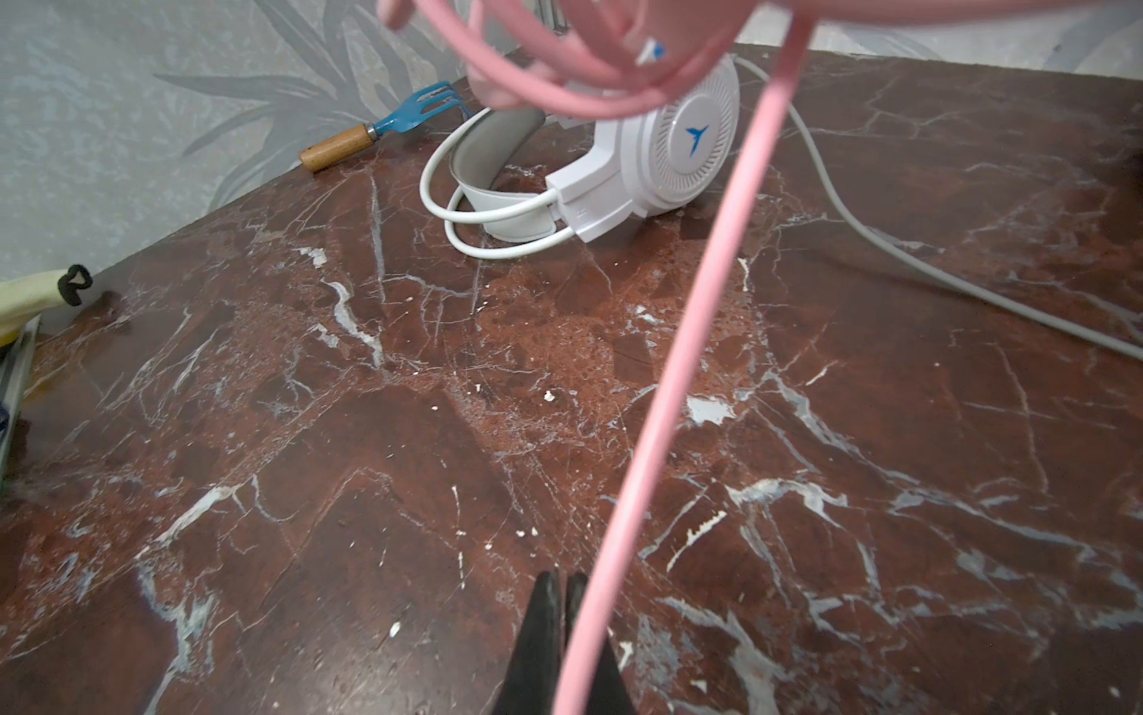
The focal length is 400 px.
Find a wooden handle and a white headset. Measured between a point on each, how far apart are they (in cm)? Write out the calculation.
Wooden handle: pixel (323, 155), depth ≈ 45.2 cm
White headset: pixel (656, 157), depth ≈ 22.9 cm
Gap across the image ≈ 33.7 cm
Depth gap = 45.2 - 22.9 = 22.3 cm
Straight-line distance = √(gap across the image² + depth gap²) = √(33.7² + 22.3²) = 40.4 cm
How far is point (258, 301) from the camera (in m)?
0.326
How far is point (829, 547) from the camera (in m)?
0.146
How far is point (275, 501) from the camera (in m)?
0.208
